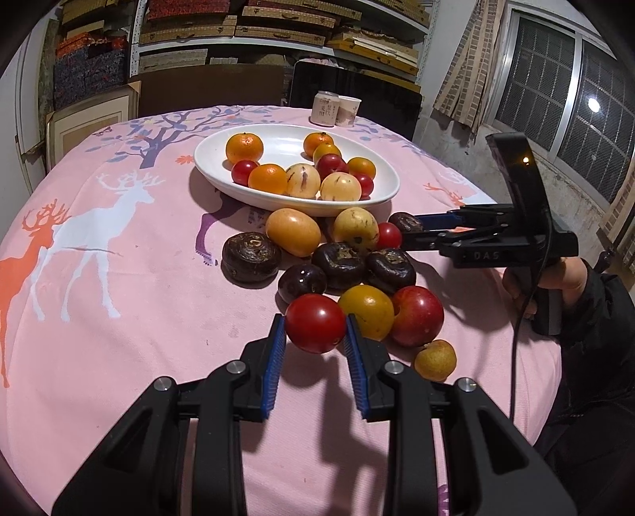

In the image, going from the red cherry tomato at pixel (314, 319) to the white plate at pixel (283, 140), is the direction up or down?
Up
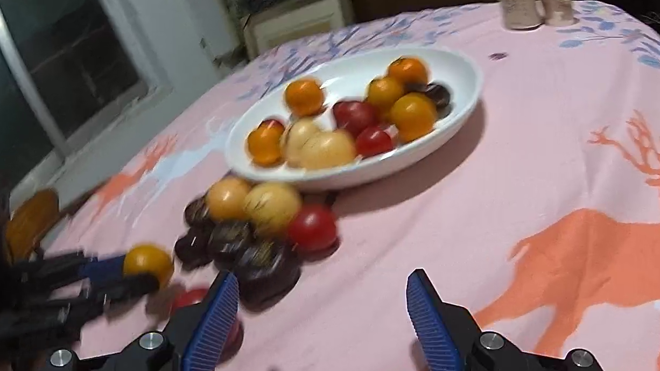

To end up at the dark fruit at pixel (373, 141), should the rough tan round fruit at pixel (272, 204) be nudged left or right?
Right
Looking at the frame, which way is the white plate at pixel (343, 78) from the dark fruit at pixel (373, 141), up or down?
Up
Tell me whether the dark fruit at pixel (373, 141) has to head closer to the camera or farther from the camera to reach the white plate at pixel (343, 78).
Farther
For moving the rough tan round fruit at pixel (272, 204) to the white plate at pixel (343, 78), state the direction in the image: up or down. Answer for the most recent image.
Up
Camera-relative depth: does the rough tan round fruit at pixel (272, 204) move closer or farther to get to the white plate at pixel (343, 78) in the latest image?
Farther
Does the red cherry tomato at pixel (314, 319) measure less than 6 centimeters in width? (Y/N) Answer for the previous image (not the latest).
Y
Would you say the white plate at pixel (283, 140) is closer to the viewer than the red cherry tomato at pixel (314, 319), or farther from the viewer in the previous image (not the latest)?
Farther
